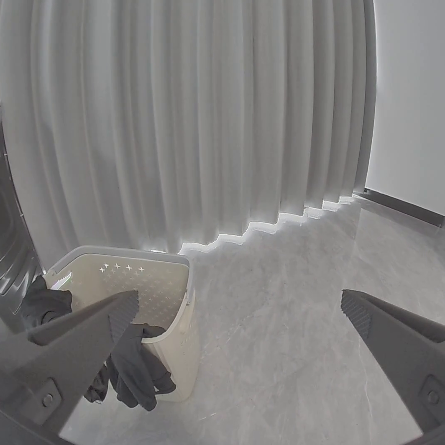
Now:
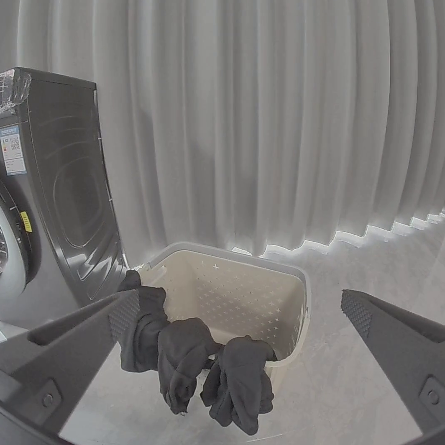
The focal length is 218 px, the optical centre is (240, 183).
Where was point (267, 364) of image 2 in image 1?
[144, 341]
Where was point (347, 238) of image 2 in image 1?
[261, 227]
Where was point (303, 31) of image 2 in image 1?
[197, 36]
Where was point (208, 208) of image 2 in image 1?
[117, 214]
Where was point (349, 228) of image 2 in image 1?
[261, 217]
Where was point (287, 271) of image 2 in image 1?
[178, 261]
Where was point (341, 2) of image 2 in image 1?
[236, 7]
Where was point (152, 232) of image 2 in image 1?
[67, 241]
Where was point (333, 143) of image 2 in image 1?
[232, 139]
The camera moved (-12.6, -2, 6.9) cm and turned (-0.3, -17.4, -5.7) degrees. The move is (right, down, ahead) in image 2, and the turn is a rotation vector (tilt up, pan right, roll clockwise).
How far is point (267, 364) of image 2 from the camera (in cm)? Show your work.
In image 1: (144, 341)
Lens distortion: too large to triangulate
Depth ≈ 25.7 cm
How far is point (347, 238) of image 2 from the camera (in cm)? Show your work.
In image 1: (261, 227)
Lens distortion: too large to triangulate
Depth ≈ 117.9 cm
